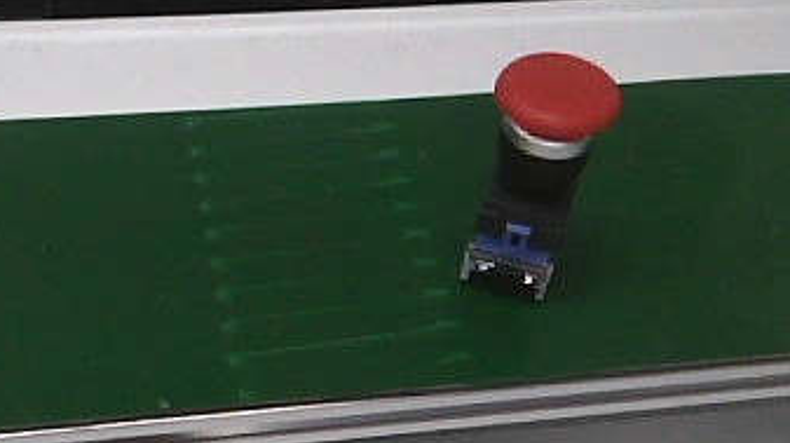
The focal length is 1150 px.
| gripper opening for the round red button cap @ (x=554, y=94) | 4cm |
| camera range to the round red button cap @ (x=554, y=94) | 34cm |
